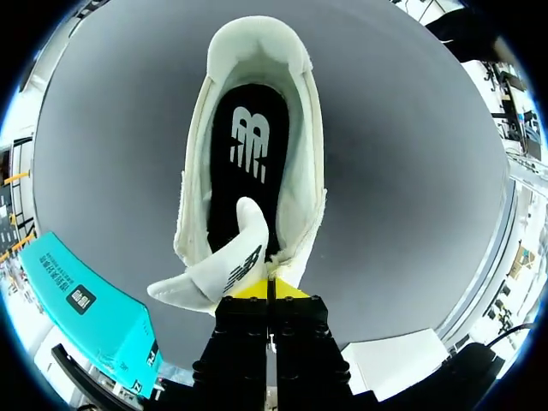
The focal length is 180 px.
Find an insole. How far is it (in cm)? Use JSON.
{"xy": [250, 130], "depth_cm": 12.7}
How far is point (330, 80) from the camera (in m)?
0.152
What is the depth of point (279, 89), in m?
0.108
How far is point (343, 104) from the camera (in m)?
0.160
